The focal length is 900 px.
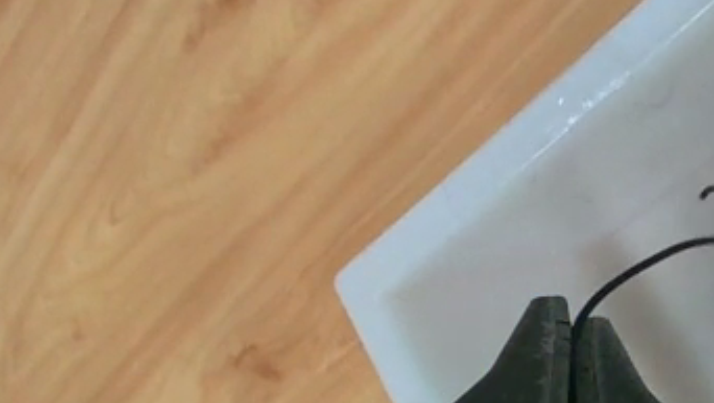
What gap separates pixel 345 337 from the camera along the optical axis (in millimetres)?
305

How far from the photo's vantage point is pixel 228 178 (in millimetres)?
343

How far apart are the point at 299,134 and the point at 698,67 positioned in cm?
18.3

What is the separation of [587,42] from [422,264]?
9.1 centimetres

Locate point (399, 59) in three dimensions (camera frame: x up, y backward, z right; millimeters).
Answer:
(43, -283, 14)

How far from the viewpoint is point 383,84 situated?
288 mm

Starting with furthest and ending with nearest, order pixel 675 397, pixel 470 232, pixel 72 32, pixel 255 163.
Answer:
pixel 72 32, pixel 255 163, pixel 675 397, pixel 470 232

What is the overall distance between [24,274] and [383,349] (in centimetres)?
30.2

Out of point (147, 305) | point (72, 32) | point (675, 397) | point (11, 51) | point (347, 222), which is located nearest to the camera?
point (675, 397)

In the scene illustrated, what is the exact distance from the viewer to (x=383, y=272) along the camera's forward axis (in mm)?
183

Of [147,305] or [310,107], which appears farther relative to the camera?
[147,305]

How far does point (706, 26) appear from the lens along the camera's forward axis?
0.448 feet

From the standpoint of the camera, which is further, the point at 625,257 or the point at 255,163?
the point at 255,163

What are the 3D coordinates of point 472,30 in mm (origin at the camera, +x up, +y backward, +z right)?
(49, -262, 34)

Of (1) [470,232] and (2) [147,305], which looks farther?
(2) [147,305]

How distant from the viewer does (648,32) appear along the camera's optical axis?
0.14 metres

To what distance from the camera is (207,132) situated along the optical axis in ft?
1.15

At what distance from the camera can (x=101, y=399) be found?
41.0 centimetres

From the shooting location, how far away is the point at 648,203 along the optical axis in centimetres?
21.7

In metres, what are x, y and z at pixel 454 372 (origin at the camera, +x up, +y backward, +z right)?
(-0.034, -0.181, 0.020)

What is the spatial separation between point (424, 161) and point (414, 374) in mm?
109

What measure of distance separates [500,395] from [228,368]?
25.7 centimetres
